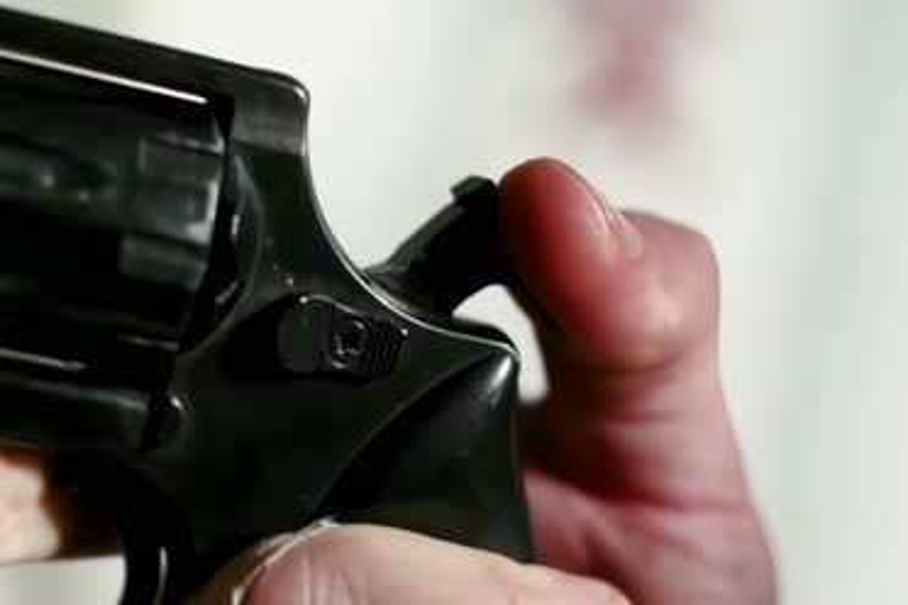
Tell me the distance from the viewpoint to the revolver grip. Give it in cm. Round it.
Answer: About 27 centimeters
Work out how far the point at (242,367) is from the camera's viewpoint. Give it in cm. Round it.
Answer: About 26 centimeters
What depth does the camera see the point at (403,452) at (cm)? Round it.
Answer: About 27 centimeters
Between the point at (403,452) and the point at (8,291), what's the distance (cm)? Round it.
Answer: About 6 centimeters
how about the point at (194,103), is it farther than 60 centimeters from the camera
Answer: No
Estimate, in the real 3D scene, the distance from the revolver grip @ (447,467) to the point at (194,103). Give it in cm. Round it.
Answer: About 6 centimeters
